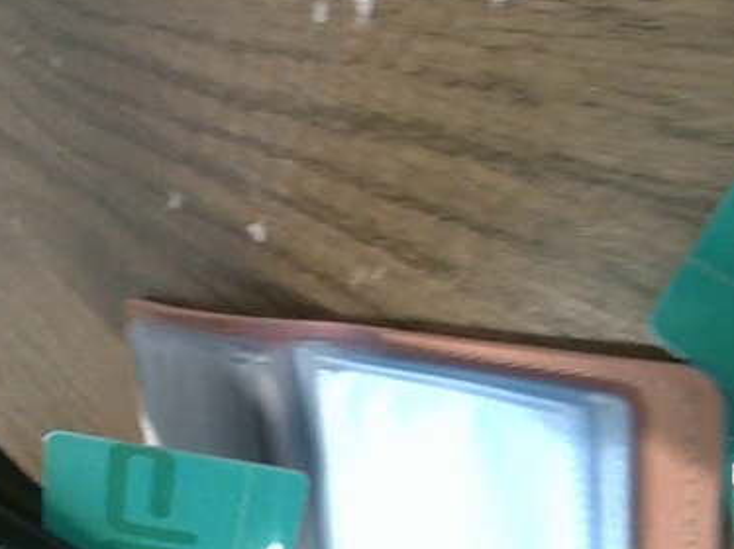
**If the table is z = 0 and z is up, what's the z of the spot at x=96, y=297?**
0 mm

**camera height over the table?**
103 mm

